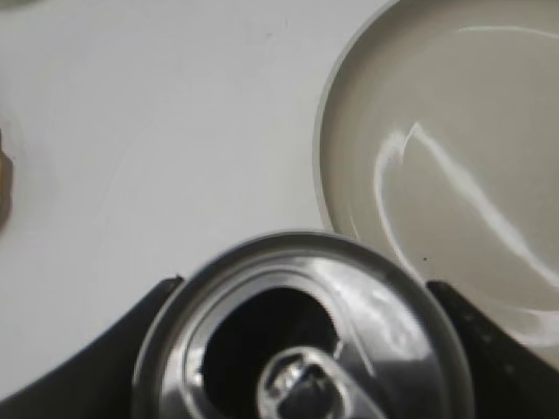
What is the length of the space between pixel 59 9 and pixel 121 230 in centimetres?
13.0

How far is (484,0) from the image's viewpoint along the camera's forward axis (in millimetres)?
238

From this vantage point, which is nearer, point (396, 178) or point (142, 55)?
point (396, 178)

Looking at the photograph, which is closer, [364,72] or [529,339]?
[529,339]

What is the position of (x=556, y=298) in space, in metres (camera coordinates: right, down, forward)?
(0.110, 0.035, 0.203)

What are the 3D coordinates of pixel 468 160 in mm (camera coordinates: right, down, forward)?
(84, -22, 224)

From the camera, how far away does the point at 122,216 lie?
0.737ft

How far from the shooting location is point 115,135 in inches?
9.38

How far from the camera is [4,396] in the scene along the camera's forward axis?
0.21 meters

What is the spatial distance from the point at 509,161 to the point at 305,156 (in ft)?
0.30

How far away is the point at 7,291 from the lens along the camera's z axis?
0.706 ft

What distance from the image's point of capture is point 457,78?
23.5 cm

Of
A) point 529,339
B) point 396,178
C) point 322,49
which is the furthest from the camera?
point 322,49

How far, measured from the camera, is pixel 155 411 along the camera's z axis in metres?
0.08

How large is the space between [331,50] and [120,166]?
117 mm

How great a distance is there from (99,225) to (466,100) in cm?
17.4

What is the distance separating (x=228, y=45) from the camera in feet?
0.83

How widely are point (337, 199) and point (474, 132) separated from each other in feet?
0.24

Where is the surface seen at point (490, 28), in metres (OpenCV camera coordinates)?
(0.102, -0.087, 0.242)

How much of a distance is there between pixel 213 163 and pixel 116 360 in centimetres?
15.5

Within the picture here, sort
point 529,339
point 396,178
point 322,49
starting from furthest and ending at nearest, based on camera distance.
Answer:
1. point 322,49
2. point 396,178
3. point 529,339

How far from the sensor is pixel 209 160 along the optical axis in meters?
0.23
